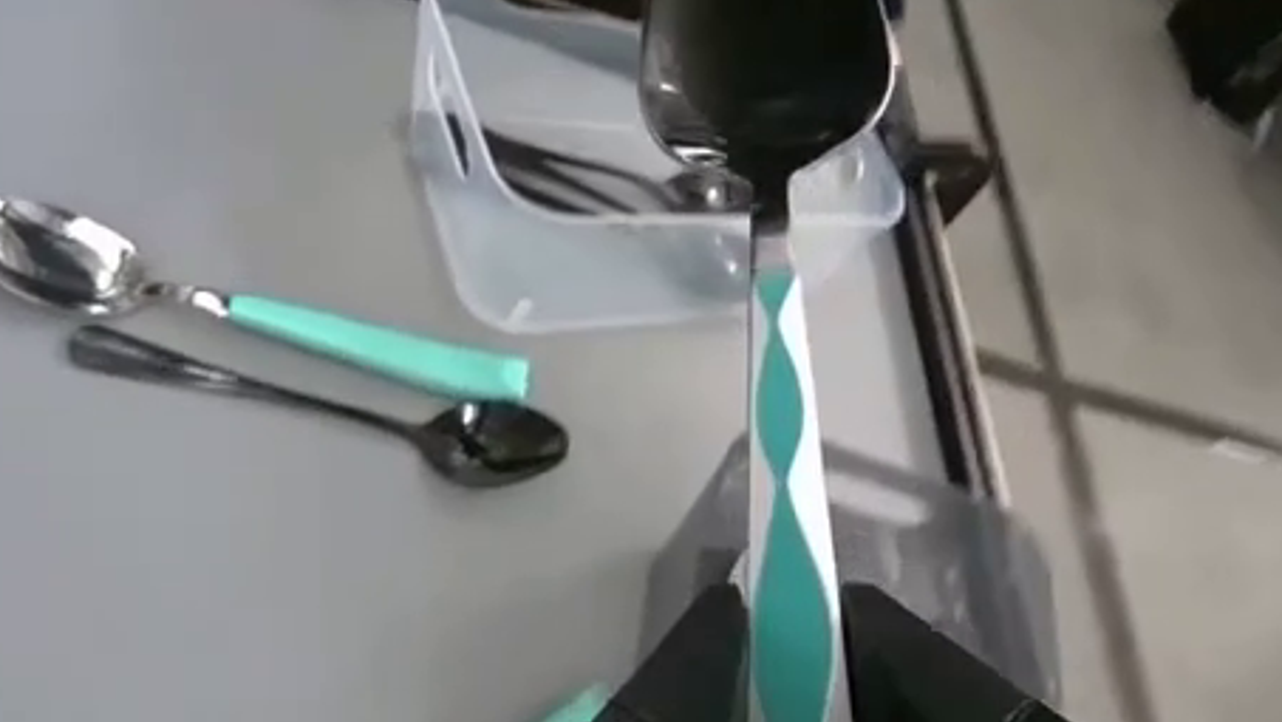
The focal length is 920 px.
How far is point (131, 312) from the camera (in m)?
0.32
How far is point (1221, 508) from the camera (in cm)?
205.3
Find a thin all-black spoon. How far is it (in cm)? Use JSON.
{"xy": [491, 443], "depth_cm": 34.4}
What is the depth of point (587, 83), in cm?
47.2
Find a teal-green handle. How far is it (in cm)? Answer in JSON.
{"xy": [459, 372], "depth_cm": 35.4}
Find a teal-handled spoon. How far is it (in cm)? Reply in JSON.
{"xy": [43, 253], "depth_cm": 30.4}
